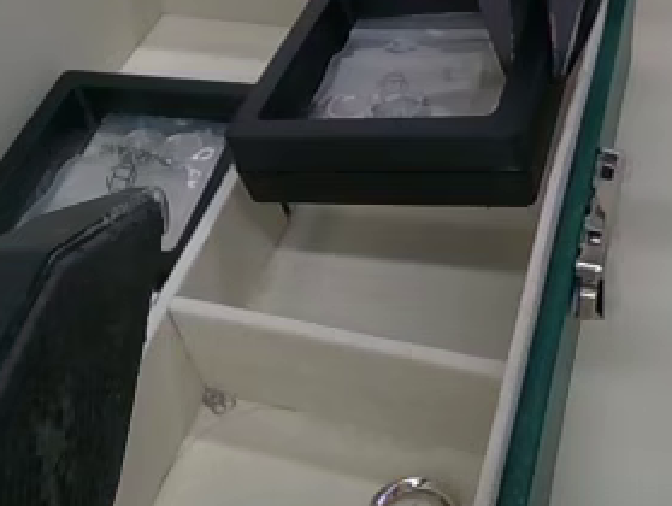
how much deeper in the frame is the spot at column 637, row 249 than the spot at column 379, row 165
Give it in metres. Roughly is fine. Leave out the unit.
=> 0.04
How far away does the spot at column 32, row 454 sit from the point where this was shot, in metres? Roughly is fine. Leave out the unit.
=> 0.07
How far off is the spot at column 610, row 389 from whoever took this picture, in metres? Roughly is fine. Leave out the unit.
=> 0.22
Compute the depth of the spot at column 352, row 483 in camera coordinates. Give it in metres. Roughly is fine. Leave out the unit.
=> 0.21
Estimate the true distance between the spot at column 297, row 90 and the spot at column 641, row 439. Give it in metres. Roughly is fine. Leave out the unit.
=> 0.11
Give me the range from the camera to the spot at column 641, row 439. Give it in metres. Roughly is fine. Leave out the unit.
=> 0.21
What's the depth of the spot at column 297, row 90 in this frame, in metres? Roughly is fine. Leave out the unit.
=> 0.23
